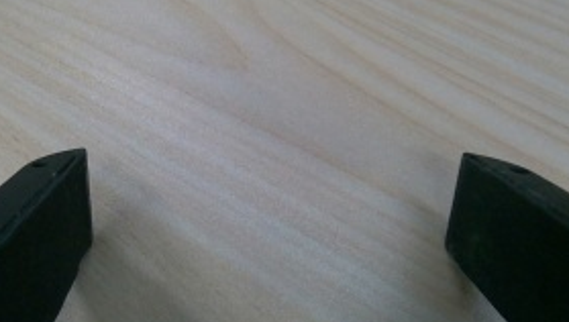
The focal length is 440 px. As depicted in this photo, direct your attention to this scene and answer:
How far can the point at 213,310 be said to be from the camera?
96 mm

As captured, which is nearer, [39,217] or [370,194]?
[39,217]

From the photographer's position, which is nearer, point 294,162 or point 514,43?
point 294,162

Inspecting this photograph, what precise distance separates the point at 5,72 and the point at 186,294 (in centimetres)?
8.0

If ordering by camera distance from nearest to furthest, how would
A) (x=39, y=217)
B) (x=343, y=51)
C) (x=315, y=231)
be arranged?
1. (x=39, y=217)
2. (x=315, y=231)
3. (x=343, y=51)

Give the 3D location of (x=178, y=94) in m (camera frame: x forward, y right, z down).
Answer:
(0.118, -0.029, -0.018)

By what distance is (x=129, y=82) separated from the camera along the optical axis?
0.387 feet

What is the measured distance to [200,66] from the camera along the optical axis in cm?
12.3

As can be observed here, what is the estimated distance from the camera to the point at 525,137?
0.410 ft

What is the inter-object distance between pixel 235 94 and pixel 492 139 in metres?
0.07

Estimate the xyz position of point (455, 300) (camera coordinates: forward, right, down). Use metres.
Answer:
(0.104, 0.037, 0.030)

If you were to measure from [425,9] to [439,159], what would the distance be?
2.06 inches

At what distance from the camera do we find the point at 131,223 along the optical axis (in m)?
0.10

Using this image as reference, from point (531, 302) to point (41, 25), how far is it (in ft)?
0.45

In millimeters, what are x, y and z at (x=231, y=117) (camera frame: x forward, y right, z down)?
(117, -14, -12)

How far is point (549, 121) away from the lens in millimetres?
128

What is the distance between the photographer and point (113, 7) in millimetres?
129

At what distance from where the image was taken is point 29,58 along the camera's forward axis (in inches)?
4.62

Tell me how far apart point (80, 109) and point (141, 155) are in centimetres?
2.3

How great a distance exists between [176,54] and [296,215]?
0.189ft

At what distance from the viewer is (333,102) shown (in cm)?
12.3

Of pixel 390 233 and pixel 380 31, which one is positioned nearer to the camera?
pixel 390 233

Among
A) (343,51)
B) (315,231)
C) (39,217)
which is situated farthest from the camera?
(343,51)
